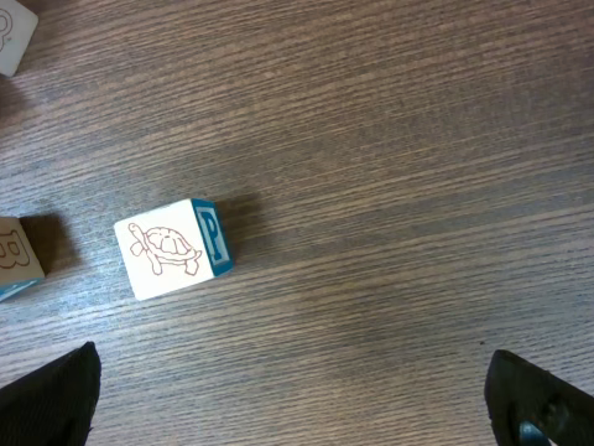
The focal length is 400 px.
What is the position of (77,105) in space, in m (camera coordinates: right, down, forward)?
(-0.097, -0.052, 0.176)

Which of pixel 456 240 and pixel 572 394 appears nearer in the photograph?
pixel 572 394

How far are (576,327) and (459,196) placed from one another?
69 mm

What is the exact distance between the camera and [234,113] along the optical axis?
170 mm

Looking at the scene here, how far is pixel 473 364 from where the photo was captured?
16.2 cm

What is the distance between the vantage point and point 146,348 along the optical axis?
0.174 meters

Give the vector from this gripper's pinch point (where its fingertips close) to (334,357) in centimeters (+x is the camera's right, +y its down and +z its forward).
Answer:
(1.7, 2.1, 7.2)

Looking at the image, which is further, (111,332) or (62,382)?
(111,332)

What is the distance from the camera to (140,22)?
0.569ft

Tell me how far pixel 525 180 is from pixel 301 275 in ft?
0.321

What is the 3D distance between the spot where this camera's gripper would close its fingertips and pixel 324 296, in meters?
0.074

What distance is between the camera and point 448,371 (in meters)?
0.163

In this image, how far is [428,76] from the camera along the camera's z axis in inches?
6.43

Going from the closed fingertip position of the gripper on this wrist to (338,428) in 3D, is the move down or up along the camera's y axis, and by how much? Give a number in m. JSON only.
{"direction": "down", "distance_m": 0.051}

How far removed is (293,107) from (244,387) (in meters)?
0.120

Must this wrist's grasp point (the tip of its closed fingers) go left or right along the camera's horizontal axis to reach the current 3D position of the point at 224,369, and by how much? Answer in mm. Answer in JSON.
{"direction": "left", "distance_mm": 30}

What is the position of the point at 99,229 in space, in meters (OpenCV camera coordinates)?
(-0.087, 0.003, 0.175)

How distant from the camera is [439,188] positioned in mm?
163

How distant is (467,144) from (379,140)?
35 mm

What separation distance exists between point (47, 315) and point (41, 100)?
0.315 ft

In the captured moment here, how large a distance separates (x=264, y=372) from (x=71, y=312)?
90 mm

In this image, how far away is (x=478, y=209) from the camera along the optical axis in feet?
0.531

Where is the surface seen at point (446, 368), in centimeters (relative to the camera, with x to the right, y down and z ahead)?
(6.1, 5.9, 16.3)

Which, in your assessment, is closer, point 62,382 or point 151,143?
point 62,382

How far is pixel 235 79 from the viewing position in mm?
170
